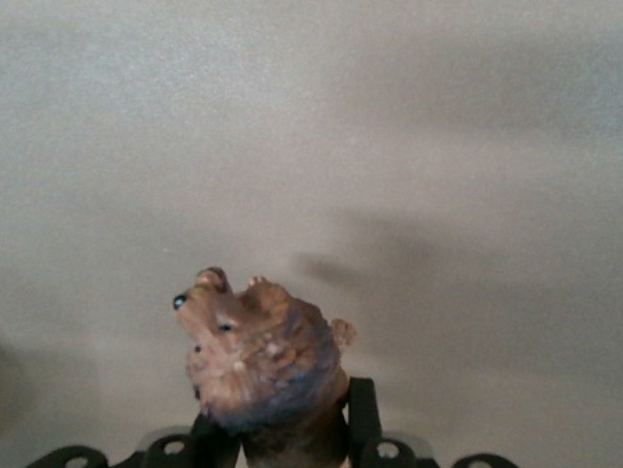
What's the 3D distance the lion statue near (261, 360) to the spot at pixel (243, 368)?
0.4cm
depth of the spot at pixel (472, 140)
19.2cm
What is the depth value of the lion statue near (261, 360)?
12.0cm
